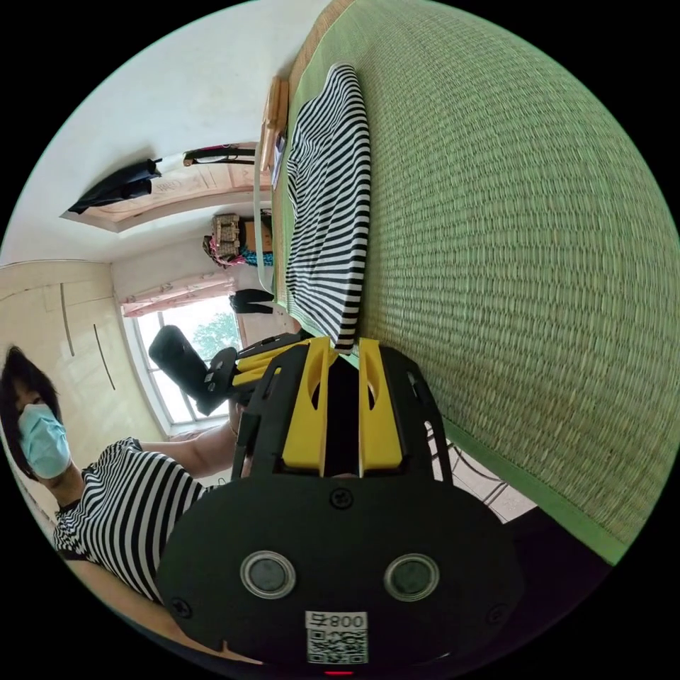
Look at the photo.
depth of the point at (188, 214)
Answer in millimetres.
Roughly 1519 millimetres from the viewpoint.
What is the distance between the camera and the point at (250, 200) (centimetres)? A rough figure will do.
It's roughly 168 centimetres from the lens.
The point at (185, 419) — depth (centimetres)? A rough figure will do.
About 324 centimetres.
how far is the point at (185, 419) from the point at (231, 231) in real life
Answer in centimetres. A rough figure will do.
roughly 372 centimetres
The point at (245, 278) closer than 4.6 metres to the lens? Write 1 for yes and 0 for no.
1
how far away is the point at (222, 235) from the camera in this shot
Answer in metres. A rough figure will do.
Close to 1.87 metres.
